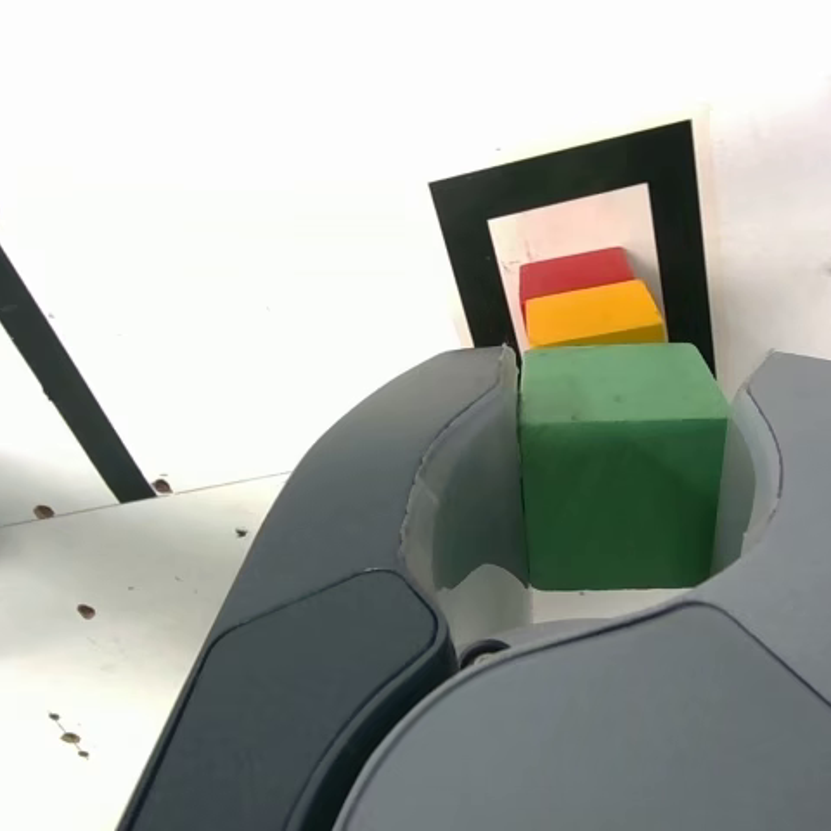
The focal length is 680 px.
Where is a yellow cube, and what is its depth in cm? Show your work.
Pixel: (617, 312)
Endpoints: (526, 317), (658, 311)
Span in pixels = √((658 - 526)² + (317 - 311)²) = 132 px
True span ≈ 4.2 cm
Distance = focal length · true span / span in pixels = 680 · 4.2 / 132 = 21.6 cm
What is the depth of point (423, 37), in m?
0.228
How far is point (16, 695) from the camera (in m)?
0.397
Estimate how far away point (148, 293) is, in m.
0.273
